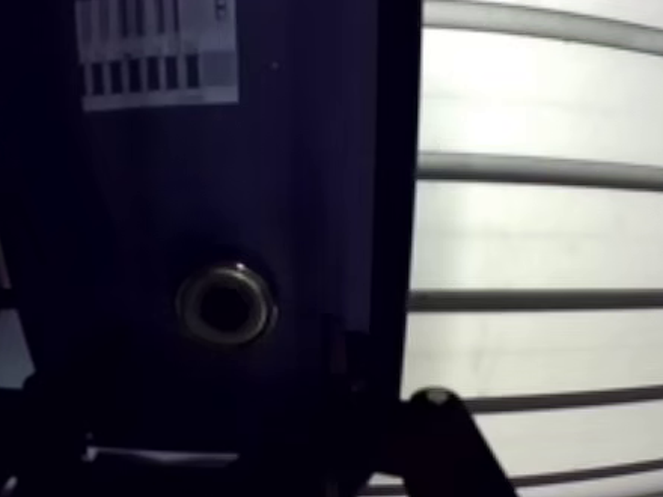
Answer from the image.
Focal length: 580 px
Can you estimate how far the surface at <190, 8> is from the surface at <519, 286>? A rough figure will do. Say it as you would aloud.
Fifteen centimetres

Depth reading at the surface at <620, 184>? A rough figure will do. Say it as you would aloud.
Nineteen centimetres

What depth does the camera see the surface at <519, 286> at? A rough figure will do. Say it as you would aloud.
Twenty centimetres

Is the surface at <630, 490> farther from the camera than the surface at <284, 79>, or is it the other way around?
The surface at <630, 490>

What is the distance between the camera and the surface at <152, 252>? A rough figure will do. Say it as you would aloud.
Nineteen centimetres

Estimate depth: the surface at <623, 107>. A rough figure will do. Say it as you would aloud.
Seventeen centimetres

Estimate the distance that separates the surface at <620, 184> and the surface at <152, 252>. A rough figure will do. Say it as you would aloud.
Seventeen centimetres

